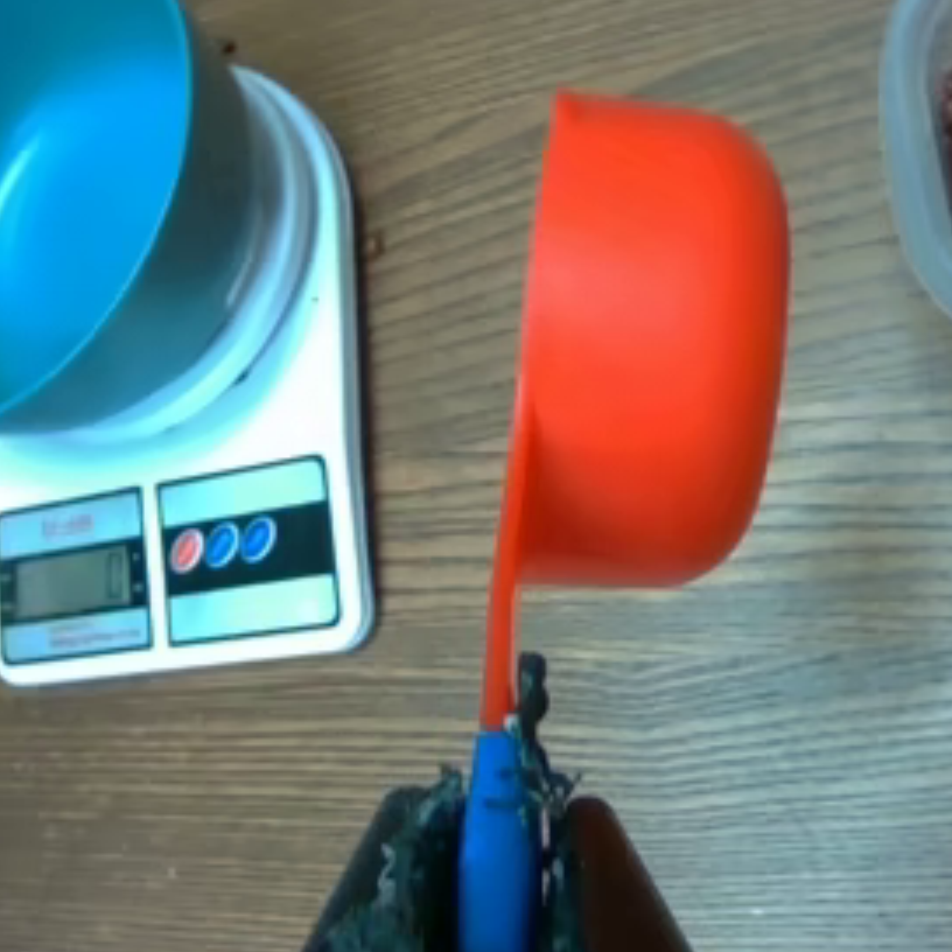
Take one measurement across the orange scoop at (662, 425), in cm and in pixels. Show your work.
Real span ~ 2.7 cm
Endpoints: (515, 408), (769, 438)
Span in the image = sqrt((769 - 515)**2 + (438 - 408)**2) = 256 px
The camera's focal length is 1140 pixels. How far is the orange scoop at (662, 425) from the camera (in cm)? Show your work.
Distance from the camera = focal length * real span / span in the image = 1140 * 2.7 / 256 = 12.0 cm
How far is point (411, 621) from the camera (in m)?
0.365
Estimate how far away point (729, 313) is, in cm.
11.7
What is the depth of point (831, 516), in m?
0.323
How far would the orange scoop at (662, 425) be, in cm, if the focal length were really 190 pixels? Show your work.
Distance from the camera = focal length * real span / span in the image = 190 * 2.7 / 256 = 2.0 cm
